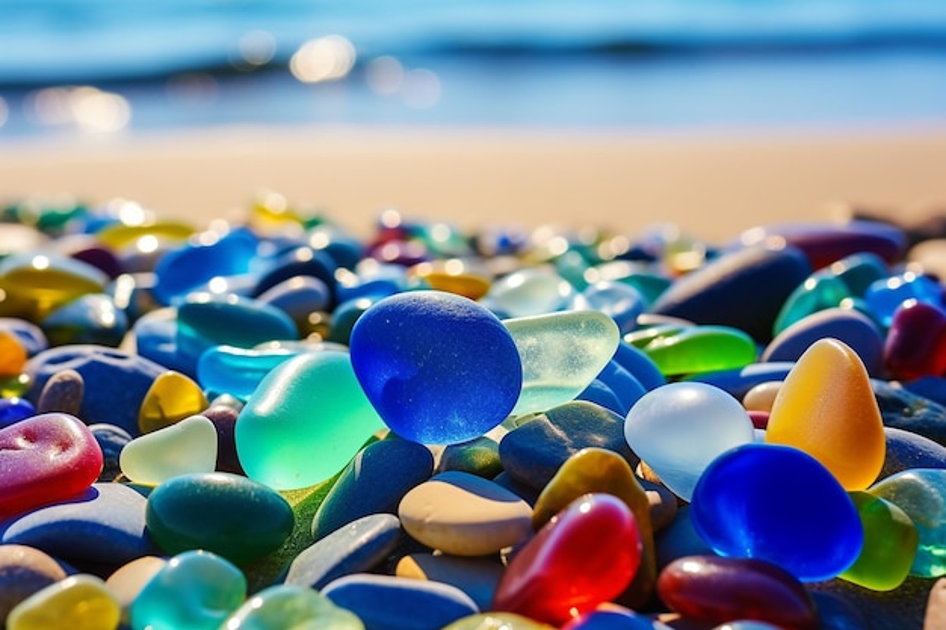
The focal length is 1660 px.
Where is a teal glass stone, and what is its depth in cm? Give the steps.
Location: (218, 515)
Opposite edges: (145, 509), (293, 523)
Size in the image = sqrt((293 - 145)^2 + (523 - 509)^2) = 149 px
True size ≈ 2.2 cm
Depth = focal length * true size / size in the image = 1660 * 2.2 / 149 = 24.5 cm
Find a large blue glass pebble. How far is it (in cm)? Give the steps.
Location: (435, 366)
Opposite edges: (354, 327), (514, 405)
Size in the image = sqrt((514 - 354)^2 + (405 - 327)^2) = 178 px
True size ≈ 2.8 cm
Depth = focal length * true size / size in the image = 1660 * 2.8 / 178 = 26.1 cm
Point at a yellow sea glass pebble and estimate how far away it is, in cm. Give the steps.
Location: (831, 414)
Opposite edges: (806, 351), (862, 488)
Size in the image = sqrt((862 - 806)^2 + (488 - 351)^2) = 148 px
True size ≈ 2.3 cm
Depth = focal length * true size / size in the image = 1660 * 2.3 / 148 = 25.8 cm
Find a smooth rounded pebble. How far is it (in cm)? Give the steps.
Location: (464, 514)
Opposite edges: (398, 506), (531, 523)
Size in the image = sqrt((531 - 398)^2 + (523 - 506)^2) = 134 px
True size ≈ 2.0 cm
Depth = focal length * true size / size in the image = 1660 * 2.0 / 134 = 24.8 cm
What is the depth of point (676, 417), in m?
0.256
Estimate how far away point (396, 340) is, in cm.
26.5
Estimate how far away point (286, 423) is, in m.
0.272
